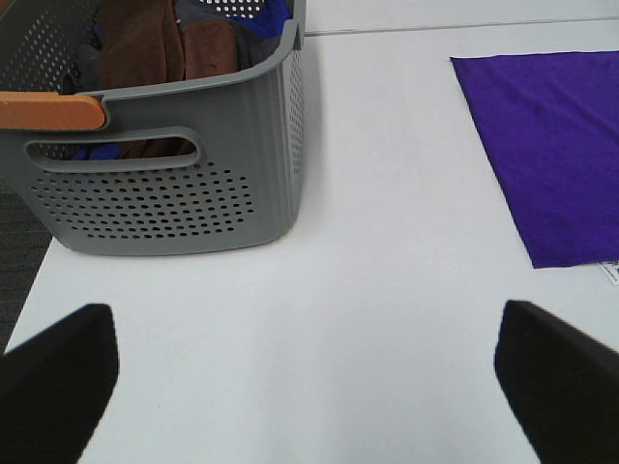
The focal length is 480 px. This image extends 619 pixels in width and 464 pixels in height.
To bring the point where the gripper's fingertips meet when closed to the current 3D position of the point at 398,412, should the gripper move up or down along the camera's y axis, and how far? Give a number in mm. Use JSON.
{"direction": "down", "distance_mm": 112}

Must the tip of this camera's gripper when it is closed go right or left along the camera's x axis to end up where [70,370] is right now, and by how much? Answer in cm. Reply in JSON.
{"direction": "left", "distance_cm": 4.8}

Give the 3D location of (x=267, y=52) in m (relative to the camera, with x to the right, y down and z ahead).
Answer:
(-0.046, -0.182, 0.552)

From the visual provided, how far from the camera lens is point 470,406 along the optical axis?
34.3 centimetres

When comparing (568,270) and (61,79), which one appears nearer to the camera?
(568,270)

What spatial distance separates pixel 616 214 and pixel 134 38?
50.8cm

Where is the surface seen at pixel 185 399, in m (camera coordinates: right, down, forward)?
(-0.092, 0.142, 0.361)

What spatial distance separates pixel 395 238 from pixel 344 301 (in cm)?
8.2

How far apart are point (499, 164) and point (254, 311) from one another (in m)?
0.29

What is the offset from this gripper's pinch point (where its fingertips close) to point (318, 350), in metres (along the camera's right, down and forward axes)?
(0.009, 0.079, 0.257)

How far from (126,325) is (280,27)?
0.40 meters

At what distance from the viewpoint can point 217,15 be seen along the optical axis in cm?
53.5

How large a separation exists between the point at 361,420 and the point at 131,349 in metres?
0.19

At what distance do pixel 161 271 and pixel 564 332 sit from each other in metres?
0.39

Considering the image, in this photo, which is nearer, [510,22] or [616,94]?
[616,94]

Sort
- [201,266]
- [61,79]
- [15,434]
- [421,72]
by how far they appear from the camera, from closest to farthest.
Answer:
[15,434], [201,266], [61,79], [421,72]

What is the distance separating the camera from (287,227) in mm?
440

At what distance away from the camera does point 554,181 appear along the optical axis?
1.560ft

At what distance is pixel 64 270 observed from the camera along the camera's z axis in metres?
0.45

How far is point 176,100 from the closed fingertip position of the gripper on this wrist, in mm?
223

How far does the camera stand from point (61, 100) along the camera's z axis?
11.30 inches

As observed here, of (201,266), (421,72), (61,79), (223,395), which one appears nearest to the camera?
(223,395)

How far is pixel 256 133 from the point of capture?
0.34 metres

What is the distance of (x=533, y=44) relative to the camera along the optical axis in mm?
642

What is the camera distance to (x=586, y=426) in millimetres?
88

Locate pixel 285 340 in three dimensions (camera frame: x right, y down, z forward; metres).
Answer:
(-0.018, 0.105, 0.385)

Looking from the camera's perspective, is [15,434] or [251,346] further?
[251,346]
